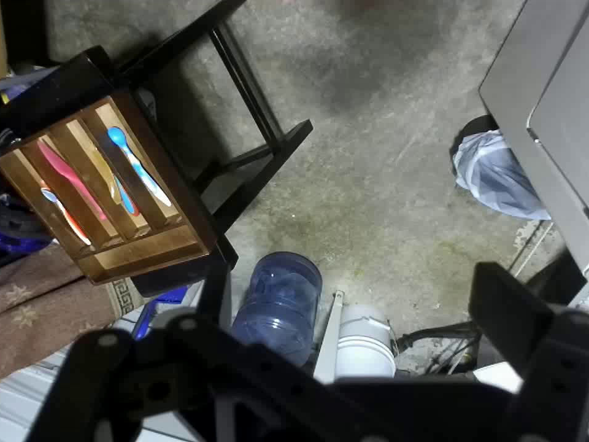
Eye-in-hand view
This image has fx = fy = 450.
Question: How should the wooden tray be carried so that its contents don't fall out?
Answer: Keep it level, holding both sides

Question: How much distance separates the camera from the blue spoon @ 137,163? Answer in feet.
Answer: I'd say 2.5 feet.

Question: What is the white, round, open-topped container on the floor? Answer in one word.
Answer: Bucket

Question: how far apart the point at 385,152 and the point at 450,359
Answer in feet.
Answer: Roughly 3.0 feet in a straight line.

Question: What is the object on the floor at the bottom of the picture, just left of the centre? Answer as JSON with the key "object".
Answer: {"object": "large water bottle"}

Question: Where along the depth axis is the point at 268,51, counting from the camera? Answer in feet.
Answer: 4.3 feet, roughly.

